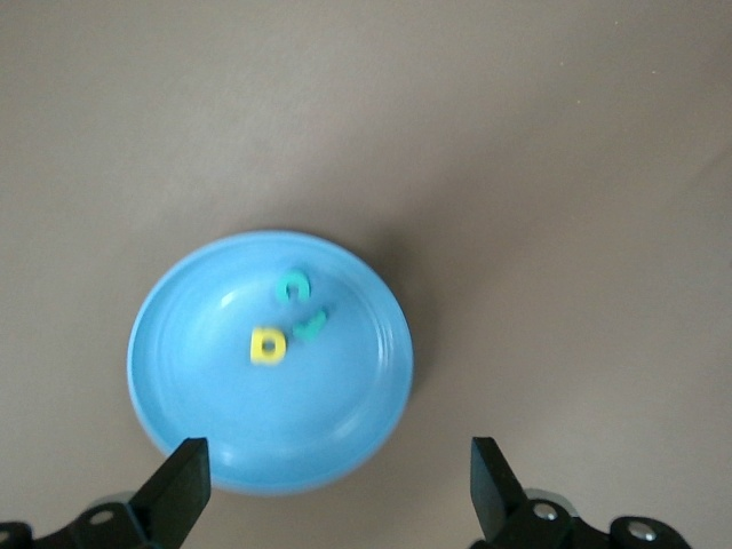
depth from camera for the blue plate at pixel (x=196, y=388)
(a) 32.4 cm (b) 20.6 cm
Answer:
a
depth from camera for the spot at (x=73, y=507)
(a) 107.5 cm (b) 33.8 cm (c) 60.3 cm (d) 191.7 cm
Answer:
b
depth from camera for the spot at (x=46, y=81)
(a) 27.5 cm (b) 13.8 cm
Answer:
a
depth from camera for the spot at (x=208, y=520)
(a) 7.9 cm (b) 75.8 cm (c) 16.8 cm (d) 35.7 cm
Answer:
d
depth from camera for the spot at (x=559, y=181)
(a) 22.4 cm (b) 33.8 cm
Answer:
b
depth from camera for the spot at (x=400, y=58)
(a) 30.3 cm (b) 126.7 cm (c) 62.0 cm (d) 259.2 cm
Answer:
a
